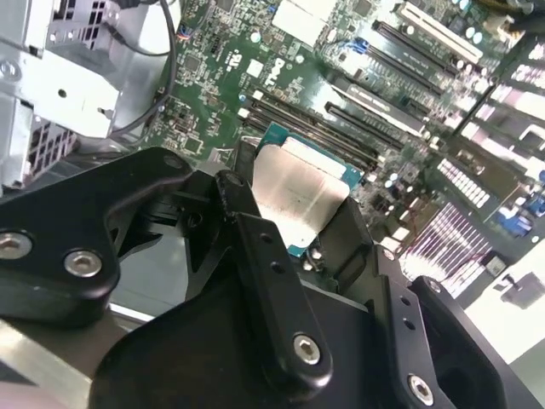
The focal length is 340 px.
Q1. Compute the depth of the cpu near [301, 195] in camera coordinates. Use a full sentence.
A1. The distance from the camera to the cpu near [301, 195] is 143 mm.

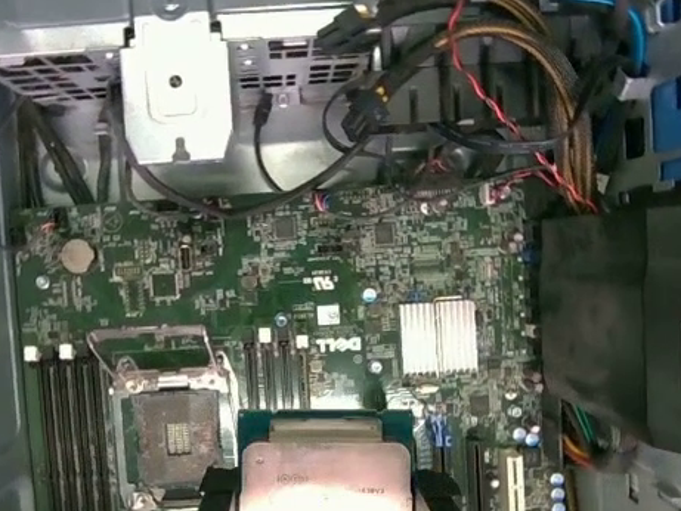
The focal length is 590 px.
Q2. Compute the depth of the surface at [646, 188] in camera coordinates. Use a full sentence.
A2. The distance from the camera to the surface at [646, 188] is 274 mm.

